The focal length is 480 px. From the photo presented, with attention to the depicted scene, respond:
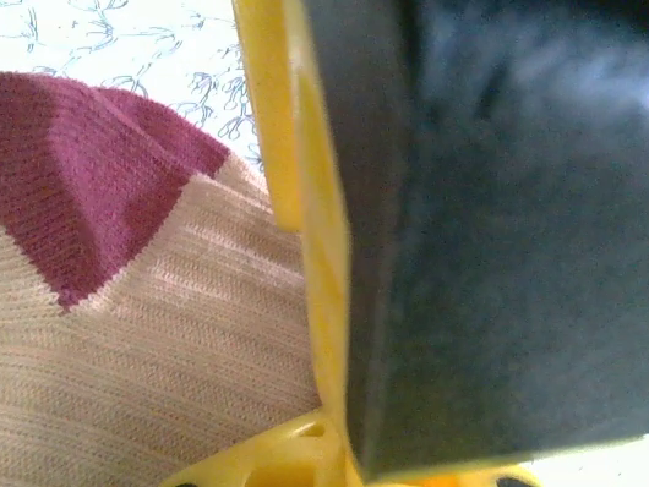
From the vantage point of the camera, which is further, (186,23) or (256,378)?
(186,23)

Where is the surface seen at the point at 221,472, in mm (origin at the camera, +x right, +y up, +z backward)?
(-15, -33, -67)

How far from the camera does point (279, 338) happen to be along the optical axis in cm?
10.6

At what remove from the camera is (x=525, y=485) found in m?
0.06

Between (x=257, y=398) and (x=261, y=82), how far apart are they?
0.06m

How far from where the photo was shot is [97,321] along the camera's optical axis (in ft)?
0.33

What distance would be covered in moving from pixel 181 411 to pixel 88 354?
0.02 meters

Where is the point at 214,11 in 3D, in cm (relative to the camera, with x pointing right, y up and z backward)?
(-3.7, 7.8, -16.3)

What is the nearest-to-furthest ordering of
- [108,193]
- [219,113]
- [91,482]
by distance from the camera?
[91,482], [108,193], [219,113]

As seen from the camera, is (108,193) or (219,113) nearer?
(108,193)

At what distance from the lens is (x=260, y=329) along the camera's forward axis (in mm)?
106

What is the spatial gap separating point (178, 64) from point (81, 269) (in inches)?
3.06

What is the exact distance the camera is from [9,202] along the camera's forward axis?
10.0 centimetres

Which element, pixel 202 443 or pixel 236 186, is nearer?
pixel 202 443

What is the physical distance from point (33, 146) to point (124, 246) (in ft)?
0.09

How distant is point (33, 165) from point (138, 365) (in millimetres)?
47

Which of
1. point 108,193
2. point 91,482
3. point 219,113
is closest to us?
point 91,482

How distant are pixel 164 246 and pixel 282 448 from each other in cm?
5.8

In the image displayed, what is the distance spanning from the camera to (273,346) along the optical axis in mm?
105

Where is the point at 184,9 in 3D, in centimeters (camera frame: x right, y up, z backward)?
(-4.7, 7.8, -16.1)

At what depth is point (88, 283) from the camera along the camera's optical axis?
0.10 metres

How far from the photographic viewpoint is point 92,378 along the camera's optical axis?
9.6 cm

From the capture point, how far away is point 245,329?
0.10 meters
